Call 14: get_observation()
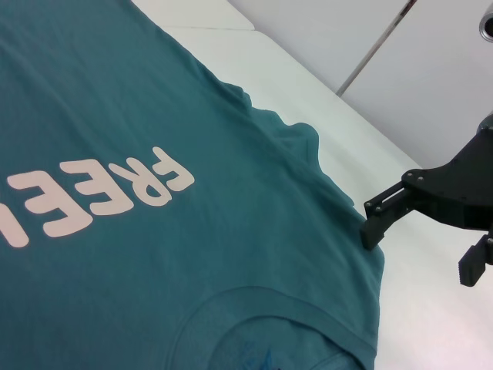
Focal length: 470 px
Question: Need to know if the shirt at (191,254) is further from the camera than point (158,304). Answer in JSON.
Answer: {"value": true}

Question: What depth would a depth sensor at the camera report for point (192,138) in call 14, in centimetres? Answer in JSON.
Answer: {"value_cm": 45.3}

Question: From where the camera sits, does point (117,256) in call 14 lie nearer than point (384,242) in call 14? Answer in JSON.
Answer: {"value": true}

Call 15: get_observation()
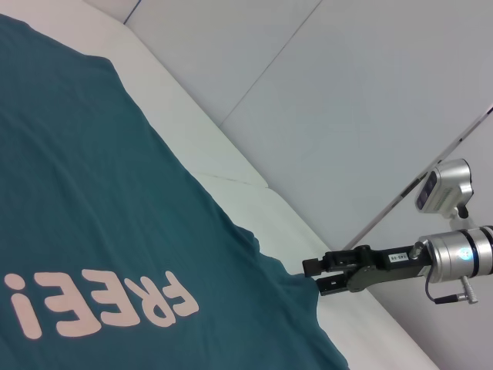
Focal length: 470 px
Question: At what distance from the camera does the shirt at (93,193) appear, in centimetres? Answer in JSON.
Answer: {"value_cm": 44.5}

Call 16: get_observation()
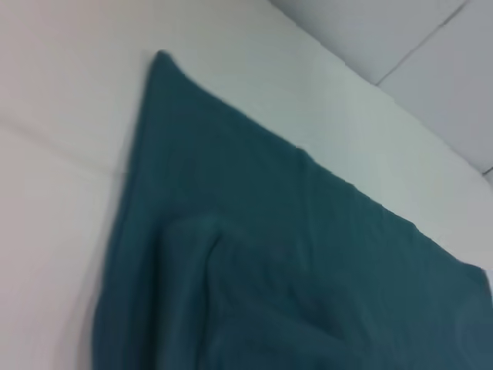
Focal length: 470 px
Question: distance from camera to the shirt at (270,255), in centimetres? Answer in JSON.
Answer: {"value_cm": 36.8}

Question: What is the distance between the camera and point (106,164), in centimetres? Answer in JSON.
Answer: {"value_cm": 31.8}

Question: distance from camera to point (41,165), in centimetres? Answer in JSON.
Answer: {"value_cm": 28.2}

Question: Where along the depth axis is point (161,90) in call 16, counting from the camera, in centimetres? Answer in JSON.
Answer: {"value_cm": 40.9}

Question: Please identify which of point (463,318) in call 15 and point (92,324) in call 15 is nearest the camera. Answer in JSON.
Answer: {"value": "point (92,324) in call 15"}

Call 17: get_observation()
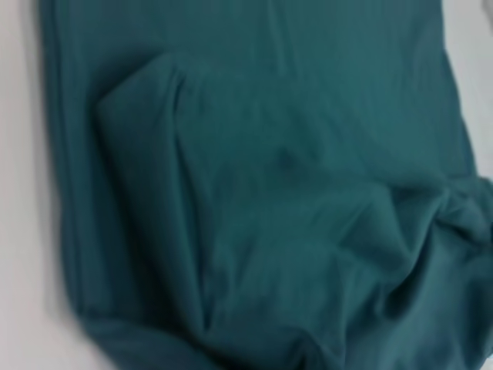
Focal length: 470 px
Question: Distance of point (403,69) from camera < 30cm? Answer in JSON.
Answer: {"value": false}

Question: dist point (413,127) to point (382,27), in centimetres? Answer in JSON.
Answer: {"value_cm": 10.3}

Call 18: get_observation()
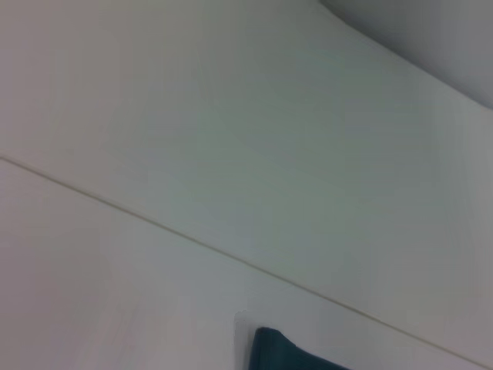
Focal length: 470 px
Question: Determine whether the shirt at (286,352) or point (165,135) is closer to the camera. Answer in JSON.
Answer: {"value": "shirt at (286,352)"}

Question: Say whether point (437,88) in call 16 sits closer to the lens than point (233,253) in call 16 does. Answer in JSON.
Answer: {"value": false}

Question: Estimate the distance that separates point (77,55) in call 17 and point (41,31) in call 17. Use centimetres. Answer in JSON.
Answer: {"value_cm": 1.7}

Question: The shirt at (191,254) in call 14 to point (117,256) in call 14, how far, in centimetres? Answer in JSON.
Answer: {"value_cm": 5.8}

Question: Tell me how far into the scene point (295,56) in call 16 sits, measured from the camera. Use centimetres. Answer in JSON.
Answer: {"value_cm": 71.4}

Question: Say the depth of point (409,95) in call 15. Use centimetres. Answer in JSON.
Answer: {"value_cm": 81.9}

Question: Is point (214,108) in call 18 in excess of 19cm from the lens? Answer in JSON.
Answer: {"value": true}

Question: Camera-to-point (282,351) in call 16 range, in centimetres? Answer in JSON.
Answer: {"value_cm": 31.4}

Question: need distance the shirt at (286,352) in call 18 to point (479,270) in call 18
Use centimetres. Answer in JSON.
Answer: {"value_cm": 27.1}

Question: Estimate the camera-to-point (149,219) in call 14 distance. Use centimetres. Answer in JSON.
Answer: {"value_cm": 33.9}

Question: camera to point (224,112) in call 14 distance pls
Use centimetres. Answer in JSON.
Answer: {"value_cm": 52.4}

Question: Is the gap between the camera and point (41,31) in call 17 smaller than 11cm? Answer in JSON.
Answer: {"value": false}

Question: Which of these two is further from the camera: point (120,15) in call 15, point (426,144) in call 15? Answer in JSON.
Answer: {"value": "point (120,15) in call 15"}

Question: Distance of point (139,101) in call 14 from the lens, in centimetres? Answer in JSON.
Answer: {"value_cm": 44.5}

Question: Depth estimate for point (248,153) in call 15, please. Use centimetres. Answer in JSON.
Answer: {"value_cm": 97.8}

